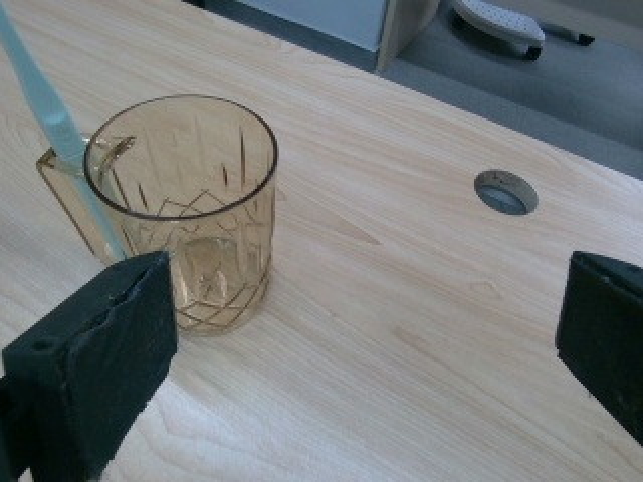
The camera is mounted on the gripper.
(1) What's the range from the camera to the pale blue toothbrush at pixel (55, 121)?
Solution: 18 centimeters
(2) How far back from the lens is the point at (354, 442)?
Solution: 21 centimeters
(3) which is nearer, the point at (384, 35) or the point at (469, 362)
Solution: the point at (469, 362)
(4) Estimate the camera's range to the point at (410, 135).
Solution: 37 centimeters
